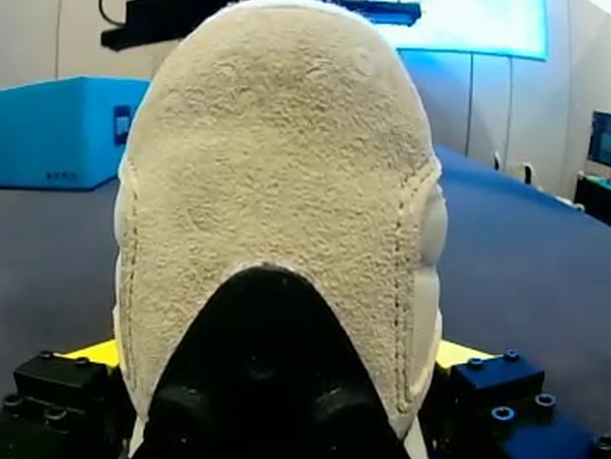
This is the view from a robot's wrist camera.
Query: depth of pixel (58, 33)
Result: 1742 millimetres
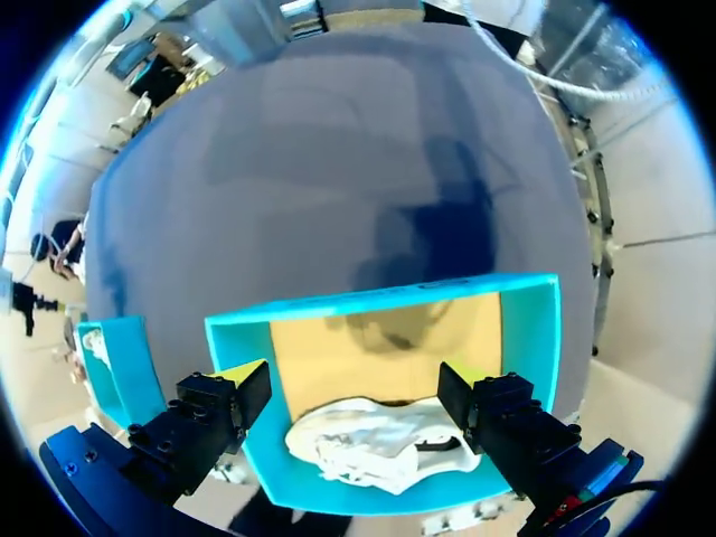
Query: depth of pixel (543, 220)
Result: 294 millimetres
